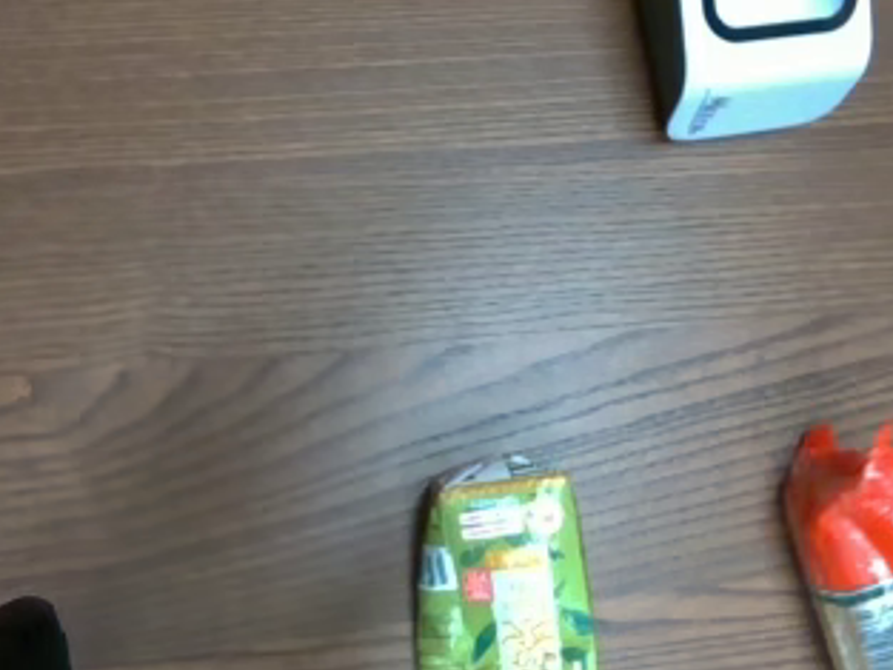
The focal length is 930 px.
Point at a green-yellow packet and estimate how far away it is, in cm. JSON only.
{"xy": [509, 654], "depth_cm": 37.1}
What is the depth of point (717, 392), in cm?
43.8
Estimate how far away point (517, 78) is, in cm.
44.4
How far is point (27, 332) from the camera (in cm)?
39.1
